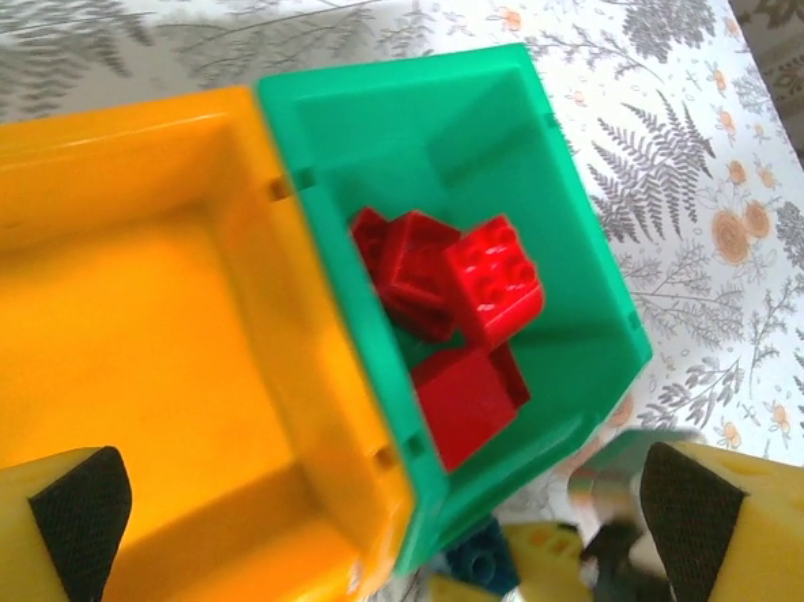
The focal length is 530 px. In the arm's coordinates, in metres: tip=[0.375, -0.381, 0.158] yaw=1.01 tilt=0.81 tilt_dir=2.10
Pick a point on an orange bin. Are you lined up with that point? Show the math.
Orange bin: at (110, 344)
Going straight down, the gripper lands at: (234, 437)
Error right in the picture ≈ -0.048 m
Error up in the picture ≈ 0.036 m
Picture right, in the arm's axes = (cos(yaw), sin(yaw)) = (cos(1.01), sin(1.01)) = (0.532, 0.847)
Picture up, in the arm's axes = (-sin(yaw), cos(yaw)) = (-0.847, 0.532)
Move = error right * picture right + error up * picture up = -0.048 * (0.532, 0.847) + 0.036 * (-0.847, 0.532) = (-0.056, -0.022) m
Goal = tip + move = (0.375, -0.381) + (-0.056, -0.022) = (0.319, -0.403) m
Length of the move = sqrt((-0.056)^2 + (-0.022)^2) = 0.060 m
Lined up (within 0.02 m)? 0.060 >= 0.02, so no
